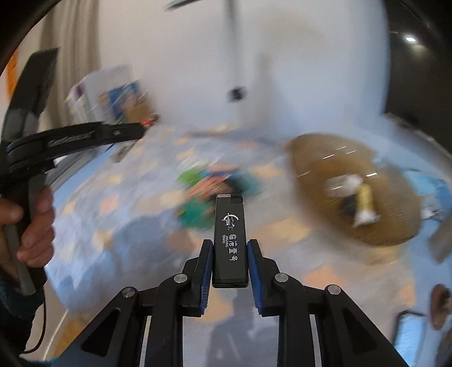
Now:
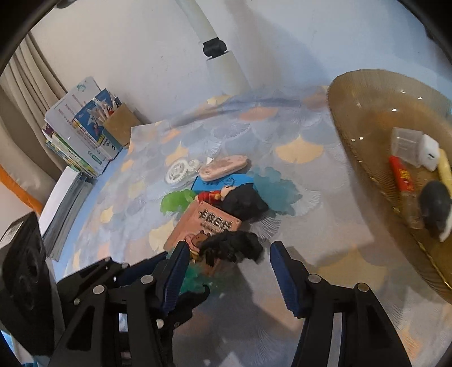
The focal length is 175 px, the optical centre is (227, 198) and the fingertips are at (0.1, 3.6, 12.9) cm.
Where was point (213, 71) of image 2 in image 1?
[230, 107]
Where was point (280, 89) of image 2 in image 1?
[268, 133]
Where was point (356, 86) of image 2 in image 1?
[311, 144]
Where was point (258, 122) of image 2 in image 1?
[249, 149]
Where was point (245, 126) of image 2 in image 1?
[240, 149]
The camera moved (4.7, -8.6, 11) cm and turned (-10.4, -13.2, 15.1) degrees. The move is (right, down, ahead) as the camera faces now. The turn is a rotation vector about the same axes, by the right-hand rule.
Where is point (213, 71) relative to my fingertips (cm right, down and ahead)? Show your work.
In image 1: (230, 107)
Lens distortion: large, but it has little effect on this depth
Corrected for the turn = (230, 107) rotated by (10.4, 13.2, -15.1) degrees = (242, 57)
Shift in x = 242 - 213 = 29 px
Pixels from centre = 242 - 227 = 15 px
Depth = (focal length * move right - pixels from centre * move ahead) / shift = (175 * 4.7 - 15 * 11) / 29 = (822.5 - 165) / 29 = 657.5 / 29 = 22.7 cm
Right of the camera ~ -2.2 cm
Down from the camera ~ -20.7 cm
From the fingertips = (right, down, depth) - fingertips = (-2.2, -20.7, 22.7) - (0.1, 3.6, 12.9) = (-2.3, -24.3, 9.8) cm
Would the fingertips close on that exact spot? no
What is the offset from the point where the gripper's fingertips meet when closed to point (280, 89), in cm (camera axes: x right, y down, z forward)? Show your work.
In image 1: (268, 133)
Lens distortion: too large to triangulate
Depth ~ 21.5 cm
Right of the camera ~ 8.0 cm
Down from the camera ~ -16.3 cm
From the fingertips = (right, down, depth) - fingertips = (8.0, -16.3, 21.5) - (0.1, 3.6, 12.9) = (7.9, -19.9, 8.6) cm
Would the fingertips close on that exact spot? no
